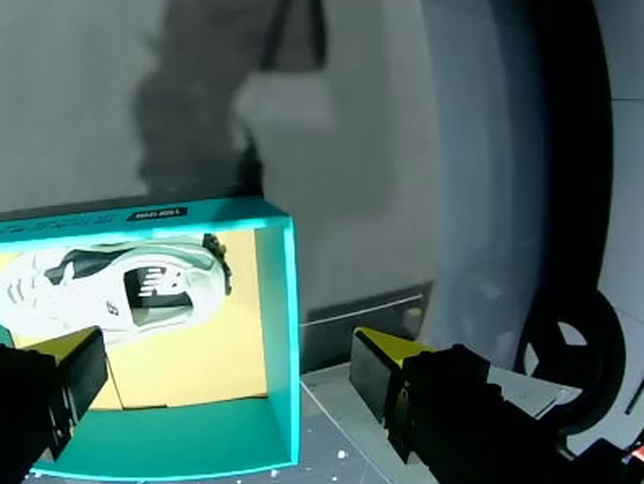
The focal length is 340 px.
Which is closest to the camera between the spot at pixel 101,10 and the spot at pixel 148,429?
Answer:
The spot at pixel 101,10.
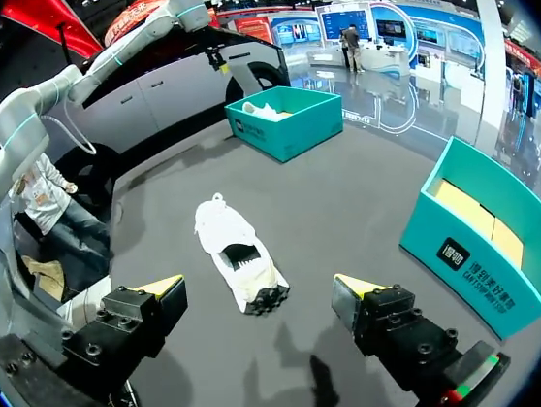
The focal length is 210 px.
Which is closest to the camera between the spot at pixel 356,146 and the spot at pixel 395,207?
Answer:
The spot at pixel 395,207.
